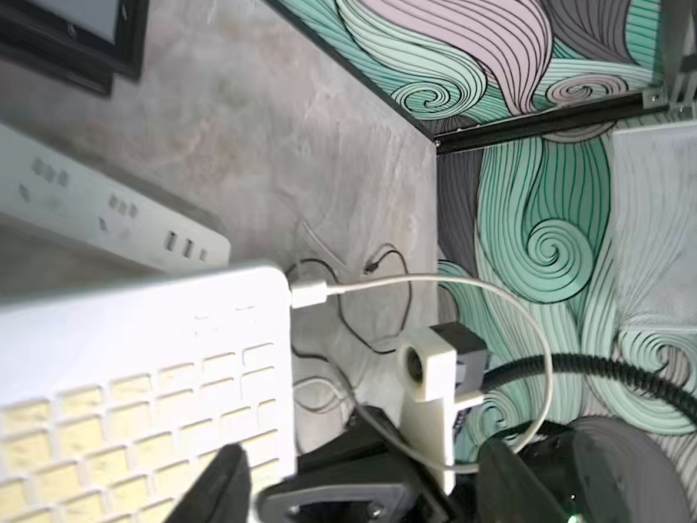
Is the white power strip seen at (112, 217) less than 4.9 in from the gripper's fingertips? no
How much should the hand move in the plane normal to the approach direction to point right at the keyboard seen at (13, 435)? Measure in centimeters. left 12.9 cm; down 4.1 cm
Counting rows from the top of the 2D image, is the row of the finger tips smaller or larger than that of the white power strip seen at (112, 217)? larger
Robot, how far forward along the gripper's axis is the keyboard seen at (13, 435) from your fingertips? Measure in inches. approx. 1.5 in
